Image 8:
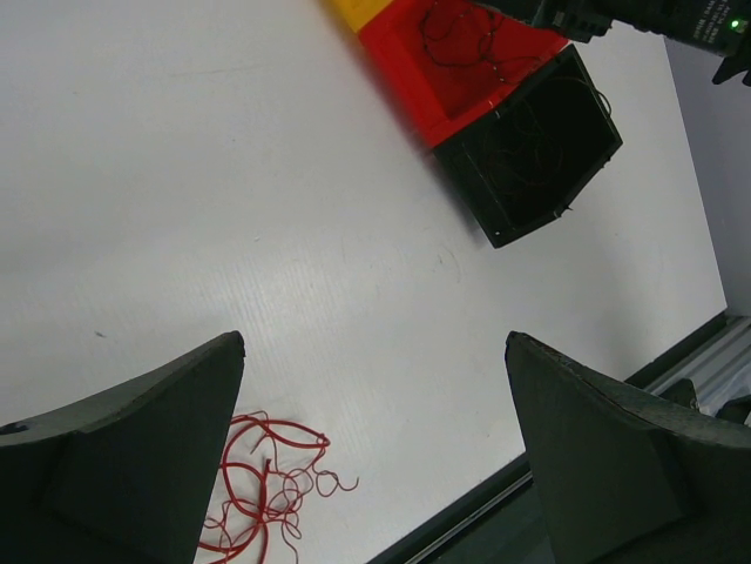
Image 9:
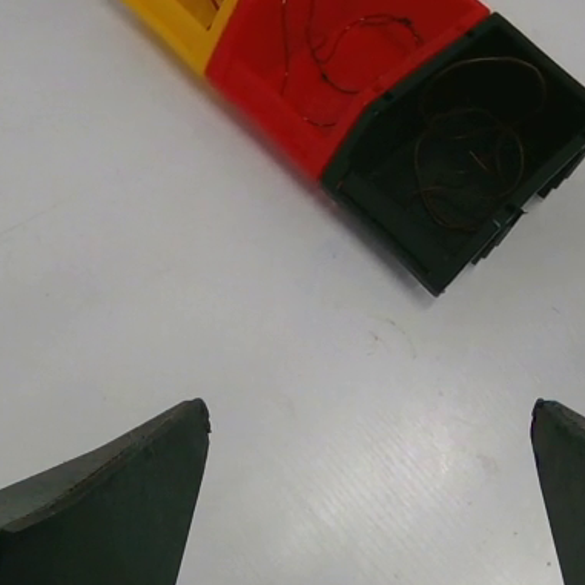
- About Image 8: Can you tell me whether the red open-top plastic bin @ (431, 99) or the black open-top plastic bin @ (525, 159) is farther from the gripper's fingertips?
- The black open-top plastic bin.
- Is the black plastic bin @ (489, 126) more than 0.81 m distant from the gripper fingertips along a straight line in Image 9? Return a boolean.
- False
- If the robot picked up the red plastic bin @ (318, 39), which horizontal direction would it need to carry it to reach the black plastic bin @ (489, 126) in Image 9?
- Right.
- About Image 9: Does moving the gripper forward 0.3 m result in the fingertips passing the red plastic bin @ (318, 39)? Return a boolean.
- False
